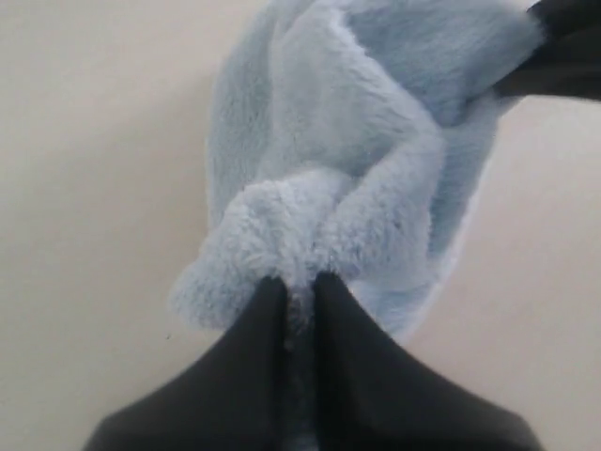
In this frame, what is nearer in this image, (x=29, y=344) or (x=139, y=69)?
(x=29, y=344)

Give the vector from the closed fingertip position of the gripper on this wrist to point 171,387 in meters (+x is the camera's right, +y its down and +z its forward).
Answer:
(-0.019, -0.007, -0.055)

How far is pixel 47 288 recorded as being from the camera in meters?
0.291

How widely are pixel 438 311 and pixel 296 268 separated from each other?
0.710ft

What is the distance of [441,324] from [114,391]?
0.682 ft

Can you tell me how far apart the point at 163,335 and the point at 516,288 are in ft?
0.765

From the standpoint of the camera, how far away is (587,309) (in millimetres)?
315

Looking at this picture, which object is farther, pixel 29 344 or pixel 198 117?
pixel 198 117

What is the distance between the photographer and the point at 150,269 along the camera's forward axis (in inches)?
11.68

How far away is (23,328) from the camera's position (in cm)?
28.3

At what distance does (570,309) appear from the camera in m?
0.314

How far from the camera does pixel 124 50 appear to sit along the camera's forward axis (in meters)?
0.358

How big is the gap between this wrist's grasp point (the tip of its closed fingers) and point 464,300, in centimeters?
22.3

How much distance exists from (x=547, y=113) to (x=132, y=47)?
1.065 ft

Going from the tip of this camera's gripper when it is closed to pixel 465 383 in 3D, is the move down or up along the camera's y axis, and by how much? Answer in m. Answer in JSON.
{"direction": "down", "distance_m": 0.083}

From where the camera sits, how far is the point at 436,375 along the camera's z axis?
7.2cm

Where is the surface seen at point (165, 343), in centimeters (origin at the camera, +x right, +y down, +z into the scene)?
(-8.1, 8.5, 28.4)

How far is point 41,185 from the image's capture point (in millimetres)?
317

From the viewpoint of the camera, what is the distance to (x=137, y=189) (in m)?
0.318

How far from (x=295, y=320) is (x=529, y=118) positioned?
1.039ft

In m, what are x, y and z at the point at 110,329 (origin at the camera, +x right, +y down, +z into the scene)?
(-0.114, 0.076, 0.283)

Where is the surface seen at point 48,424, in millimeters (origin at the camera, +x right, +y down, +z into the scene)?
(-145, 127, 271)

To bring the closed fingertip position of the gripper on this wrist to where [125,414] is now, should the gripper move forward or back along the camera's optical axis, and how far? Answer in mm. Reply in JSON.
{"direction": "back", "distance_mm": 64}

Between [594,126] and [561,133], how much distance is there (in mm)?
30
